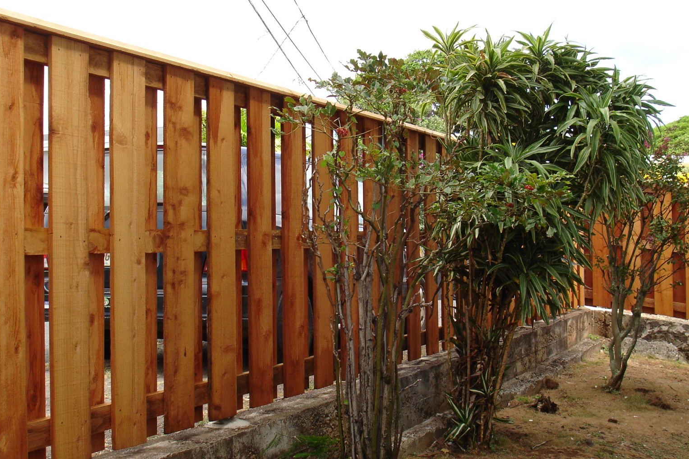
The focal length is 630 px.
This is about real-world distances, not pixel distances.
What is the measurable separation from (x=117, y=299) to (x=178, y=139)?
71 centimetres

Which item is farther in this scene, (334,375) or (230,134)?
(334,375)

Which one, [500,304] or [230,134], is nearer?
[230,134]

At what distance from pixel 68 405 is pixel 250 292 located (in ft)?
3.26

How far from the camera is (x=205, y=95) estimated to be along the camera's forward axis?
9.41 feet

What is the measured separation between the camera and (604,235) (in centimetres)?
701

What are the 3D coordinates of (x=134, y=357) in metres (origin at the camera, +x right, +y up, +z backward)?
(-0.82, -0.50, -2.51)

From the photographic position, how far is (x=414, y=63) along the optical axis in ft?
9.85

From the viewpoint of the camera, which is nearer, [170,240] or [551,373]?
[170,240]

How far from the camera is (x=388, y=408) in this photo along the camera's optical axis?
9.15 ft

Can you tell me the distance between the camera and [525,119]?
3.92 metres

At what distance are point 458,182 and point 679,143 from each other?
3892 millimetres

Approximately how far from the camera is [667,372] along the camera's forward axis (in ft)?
20.4

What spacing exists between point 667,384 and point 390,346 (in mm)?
4055

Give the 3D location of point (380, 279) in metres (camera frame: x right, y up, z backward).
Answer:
(0.17, -0.24, -3.01)

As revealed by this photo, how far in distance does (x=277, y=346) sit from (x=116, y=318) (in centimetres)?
140

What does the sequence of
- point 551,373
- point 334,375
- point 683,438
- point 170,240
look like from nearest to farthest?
point 170,240 < point 334,375 < point 683,438 < point 551,373

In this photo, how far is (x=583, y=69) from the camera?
4074 millimetres

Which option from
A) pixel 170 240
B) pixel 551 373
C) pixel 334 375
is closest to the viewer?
pixel 170 240

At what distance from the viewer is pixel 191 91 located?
2.76 m

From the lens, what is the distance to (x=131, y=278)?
2.51 m

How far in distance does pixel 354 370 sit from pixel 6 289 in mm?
1390

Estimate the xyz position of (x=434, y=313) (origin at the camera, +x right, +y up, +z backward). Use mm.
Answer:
(608, -567, -4214)
